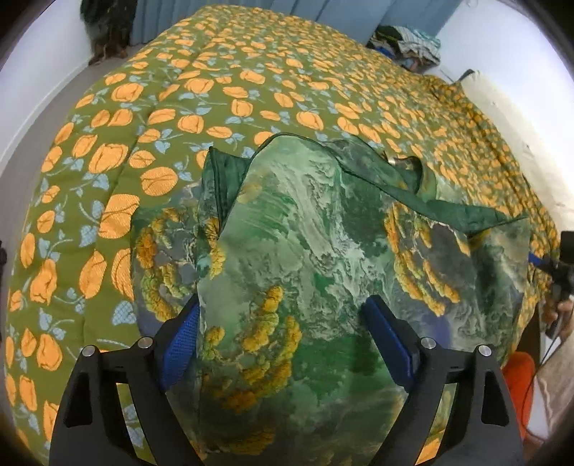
which of the large green garment near (x=315, y=237) and the surface at (x=180, y=179) does the camera see from farther away Answer: the surface at (x=180, y=179)
distance camera the surface at (x=110, y=248) Answer: 0.146 metres
how far is it the large green garment near (x=315, y=237) to the surface at (x=110, y=248) Answer: 0.167 metres
Report the depth value at the surface at (x=404, y=334). Answer: 0.073 metres
Based on this photo, what's the distance between the surface at (x=154, y=151) and the surface at (x=393, y=101)? Answer: 0.652 metres
Q: distance between the surface at (x=343, y=257) and the surface at (x=180, y=179)? Answer: 0.166 metres
